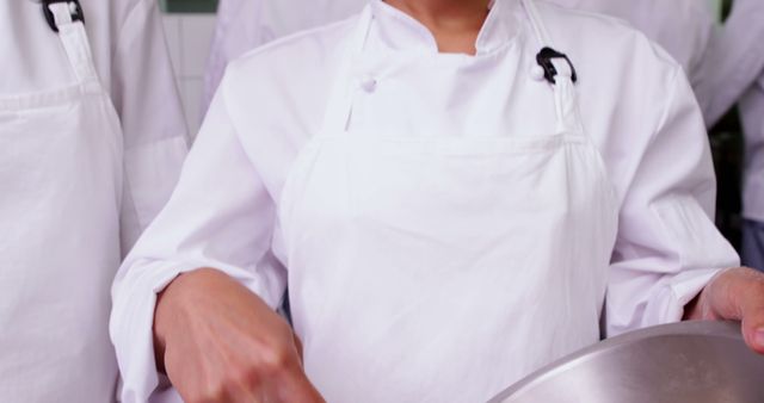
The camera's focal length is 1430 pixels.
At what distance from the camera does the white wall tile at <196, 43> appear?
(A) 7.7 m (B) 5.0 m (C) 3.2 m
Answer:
(C) 3.2 m
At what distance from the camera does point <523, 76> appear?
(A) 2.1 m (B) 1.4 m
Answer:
(A) 2.1 m
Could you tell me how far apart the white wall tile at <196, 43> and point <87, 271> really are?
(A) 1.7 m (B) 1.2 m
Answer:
(B) 1.2 m
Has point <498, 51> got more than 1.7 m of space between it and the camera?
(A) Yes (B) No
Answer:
(A) Yes
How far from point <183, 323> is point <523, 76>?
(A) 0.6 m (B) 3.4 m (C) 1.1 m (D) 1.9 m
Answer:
(A) 0.6 m
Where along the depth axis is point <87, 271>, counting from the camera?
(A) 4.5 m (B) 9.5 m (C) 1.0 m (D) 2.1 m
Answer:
(D) 2.1 m
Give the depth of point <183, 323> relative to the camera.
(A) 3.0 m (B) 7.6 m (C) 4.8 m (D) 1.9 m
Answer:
(D) 1.9 m
